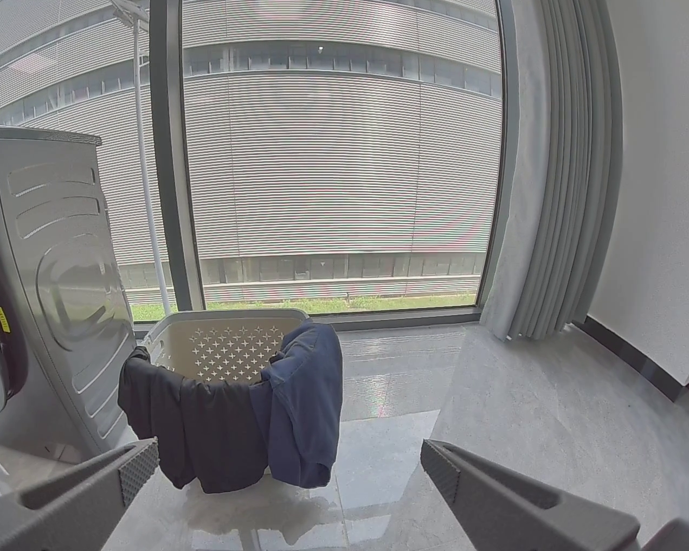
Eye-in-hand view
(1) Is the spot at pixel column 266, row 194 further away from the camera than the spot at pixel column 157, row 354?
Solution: yes
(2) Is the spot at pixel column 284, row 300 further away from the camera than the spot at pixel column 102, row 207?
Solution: yes
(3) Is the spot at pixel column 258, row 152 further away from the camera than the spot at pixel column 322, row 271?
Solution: no
